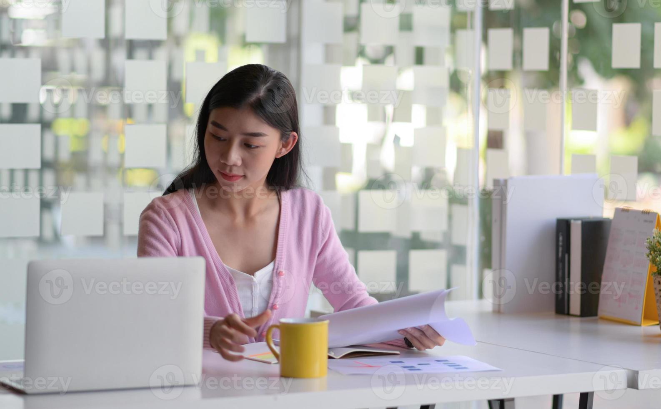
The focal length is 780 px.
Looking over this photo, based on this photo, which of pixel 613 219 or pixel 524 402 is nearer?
pixel 613 219

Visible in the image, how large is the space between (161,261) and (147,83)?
6.03 ft

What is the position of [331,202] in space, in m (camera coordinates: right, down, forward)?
(0.00, -0.01, 3.10)

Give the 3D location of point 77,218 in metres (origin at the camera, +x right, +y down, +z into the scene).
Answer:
(-0.89, 0.05, 2.74)

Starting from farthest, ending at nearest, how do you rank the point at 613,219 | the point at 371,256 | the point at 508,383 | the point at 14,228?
the point at 371,256 > the point at 14,228 > the point at 613,219 > the point at 508,383

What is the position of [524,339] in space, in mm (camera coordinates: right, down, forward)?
(421, 293, 1690)

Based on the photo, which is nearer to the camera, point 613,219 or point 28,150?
point 613,219

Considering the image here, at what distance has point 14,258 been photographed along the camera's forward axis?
268 cm

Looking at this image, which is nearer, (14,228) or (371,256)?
(14,228)

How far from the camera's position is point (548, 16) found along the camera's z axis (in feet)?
10.9

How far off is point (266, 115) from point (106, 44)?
139 cm

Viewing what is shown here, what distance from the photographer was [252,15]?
2.93 metres

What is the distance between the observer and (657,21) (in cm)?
322

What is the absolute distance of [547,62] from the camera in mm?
3252

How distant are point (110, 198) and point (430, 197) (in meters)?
1.30

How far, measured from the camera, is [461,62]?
10.8ft

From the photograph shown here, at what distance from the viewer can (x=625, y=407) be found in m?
2.79

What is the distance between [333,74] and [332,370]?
197cm

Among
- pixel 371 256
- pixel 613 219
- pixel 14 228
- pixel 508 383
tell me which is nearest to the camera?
pixel 508 383

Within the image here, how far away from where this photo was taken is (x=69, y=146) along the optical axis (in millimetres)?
2768

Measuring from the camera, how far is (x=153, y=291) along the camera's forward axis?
3.57 feet

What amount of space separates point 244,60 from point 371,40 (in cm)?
54

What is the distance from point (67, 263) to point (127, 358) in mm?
157
